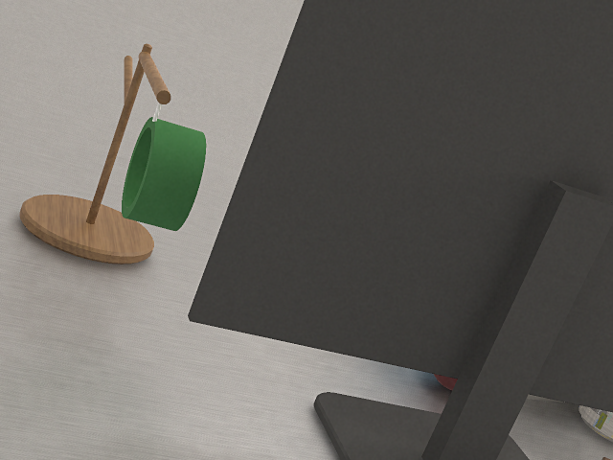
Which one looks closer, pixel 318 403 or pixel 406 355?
pixel 406 355

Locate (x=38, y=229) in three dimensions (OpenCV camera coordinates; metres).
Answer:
(-0.279, -0.001, 1.034)

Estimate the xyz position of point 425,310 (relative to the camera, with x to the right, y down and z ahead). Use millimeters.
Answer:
(99, 67, 819)

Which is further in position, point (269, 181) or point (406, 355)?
point (406, 355)

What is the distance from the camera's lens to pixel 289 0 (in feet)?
16.711

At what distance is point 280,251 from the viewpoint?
0.761 m

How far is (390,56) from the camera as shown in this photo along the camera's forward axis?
0.724 m

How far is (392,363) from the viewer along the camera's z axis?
2.725 feet

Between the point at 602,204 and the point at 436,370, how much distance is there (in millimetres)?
196

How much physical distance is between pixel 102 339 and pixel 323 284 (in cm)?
22.6

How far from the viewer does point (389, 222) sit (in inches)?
30.61

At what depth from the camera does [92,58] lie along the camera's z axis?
6.477 ft

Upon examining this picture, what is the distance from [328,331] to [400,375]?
280mm

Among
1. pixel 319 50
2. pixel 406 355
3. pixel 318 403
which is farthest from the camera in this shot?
pixel 318 403

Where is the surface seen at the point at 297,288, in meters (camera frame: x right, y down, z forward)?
(-0.007, 0.046, 0.778)

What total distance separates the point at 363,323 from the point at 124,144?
781mm

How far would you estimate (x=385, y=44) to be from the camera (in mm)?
719

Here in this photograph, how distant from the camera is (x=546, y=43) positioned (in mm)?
754

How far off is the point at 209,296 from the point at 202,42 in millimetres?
2031

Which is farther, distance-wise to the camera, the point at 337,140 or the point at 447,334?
the point at 447,334

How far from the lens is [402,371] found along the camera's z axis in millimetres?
1069

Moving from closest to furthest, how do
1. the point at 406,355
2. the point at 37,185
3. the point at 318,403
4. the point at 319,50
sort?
the point at 319,50
the point at 406,355
the point at 318,403
the point at 37,185

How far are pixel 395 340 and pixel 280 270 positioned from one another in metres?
0.125
